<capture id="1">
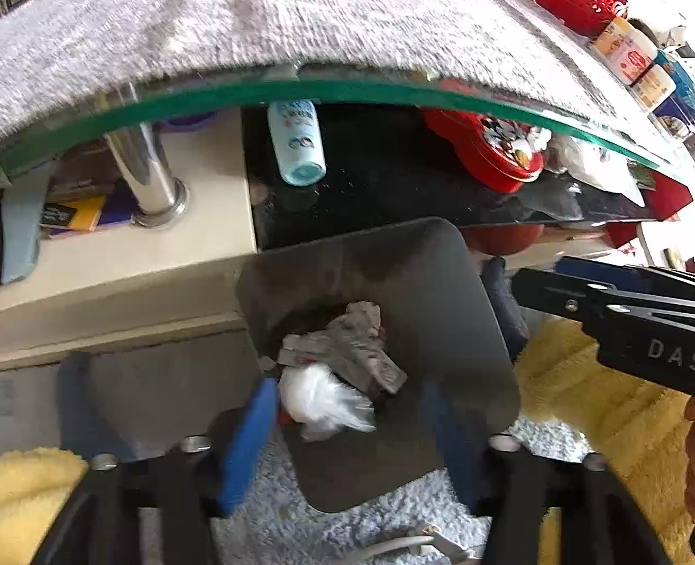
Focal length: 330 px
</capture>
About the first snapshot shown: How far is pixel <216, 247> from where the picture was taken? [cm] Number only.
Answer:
24
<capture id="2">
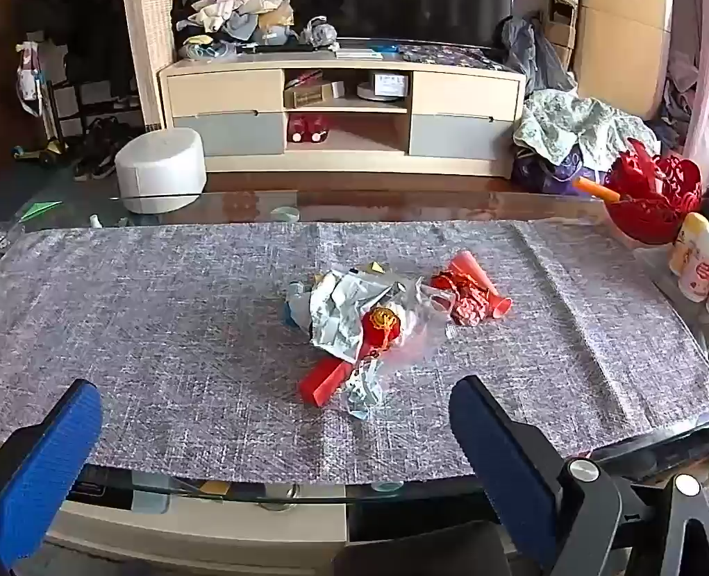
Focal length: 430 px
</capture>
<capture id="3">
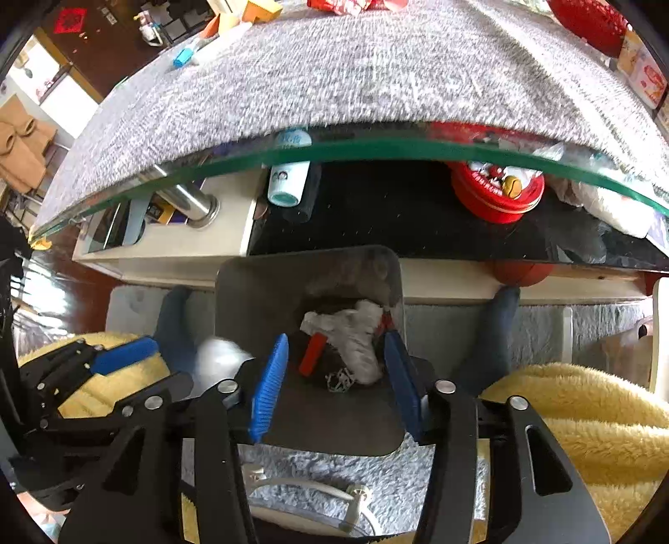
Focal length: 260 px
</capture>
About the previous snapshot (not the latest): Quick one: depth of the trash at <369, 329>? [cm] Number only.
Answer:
39
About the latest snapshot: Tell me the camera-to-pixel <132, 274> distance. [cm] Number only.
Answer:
54
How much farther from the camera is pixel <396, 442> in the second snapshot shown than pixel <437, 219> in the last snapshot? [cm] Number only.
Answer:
9
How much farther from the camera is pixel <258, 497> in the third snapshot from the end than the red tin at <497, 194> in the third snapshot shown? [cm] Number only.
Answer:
15
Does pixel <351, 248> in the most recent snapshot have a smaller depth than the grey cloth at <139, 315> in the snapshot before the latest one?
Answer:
Yes
